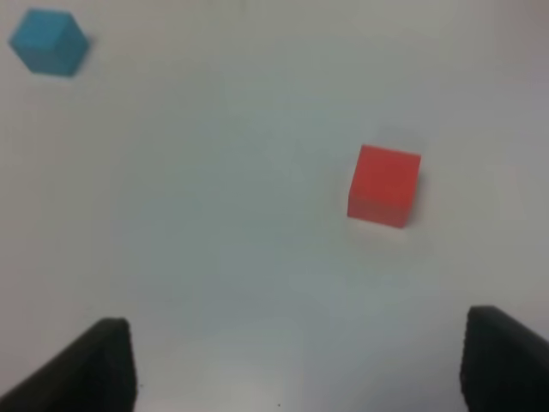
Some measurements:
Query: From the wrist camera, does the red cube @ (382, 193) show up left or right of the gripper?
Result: right
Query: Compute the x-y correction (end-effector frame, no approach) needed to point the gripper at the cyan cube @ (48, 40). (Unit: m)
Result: left: 0.164 metres, up: 0.036 metres
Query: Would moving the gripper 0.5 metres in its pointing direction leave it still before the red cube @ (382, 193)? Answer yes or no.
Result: no
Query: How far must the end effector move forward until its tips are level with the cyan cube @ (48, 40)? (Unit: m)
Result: 0.321 metres
